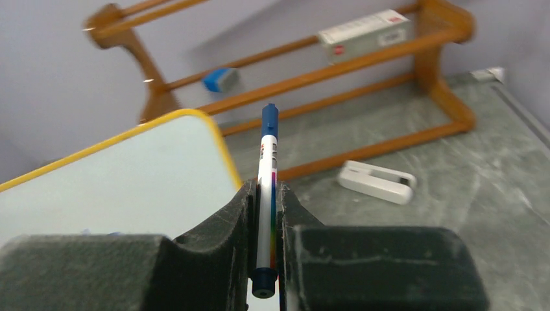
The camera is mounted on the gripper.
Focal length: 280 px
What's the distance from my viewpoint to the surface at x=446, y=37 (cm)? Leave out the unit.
37.5

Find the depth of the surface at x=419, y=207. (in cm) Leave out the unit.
38.4

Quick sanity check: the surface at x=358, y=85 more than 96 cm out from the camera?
No

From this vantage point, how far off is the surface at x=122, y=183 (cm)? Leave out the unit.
24.4

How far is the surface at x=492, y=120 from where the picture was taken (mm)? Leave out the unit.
453

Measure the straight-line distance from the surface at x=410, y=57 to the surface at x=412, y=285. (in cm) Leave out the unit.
60.7

